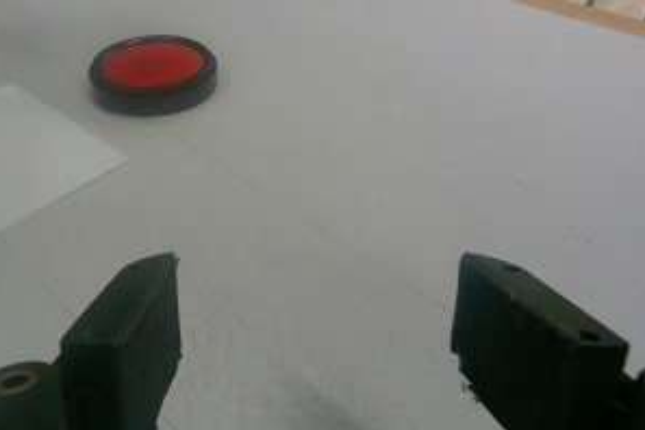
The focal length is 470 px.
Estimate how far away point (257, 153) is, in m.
0.224
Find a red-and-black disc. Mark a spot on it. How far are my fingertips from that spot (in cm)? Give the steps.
Where the fingertips would meet: at (312, 287), depth: about 11.2 cm
Red-and-black disc: at (153, 70), depth: about 25.2 cm
Ahead = object depth - fingertip depth = 25.2 - 11.2 = 14.0 cm
Right of the fingertips: about -7.4 cm
Down from the fingertips: about -10.8 cm
Total distance = sqrt(ahead^2 + right^2 + down^2) = sqrt(14.0^2 + (-7.4)^2 + (-10.8)^2) = 19.2 cm
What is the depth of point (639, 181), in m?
0.212
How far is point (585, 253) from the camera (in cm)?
18.3
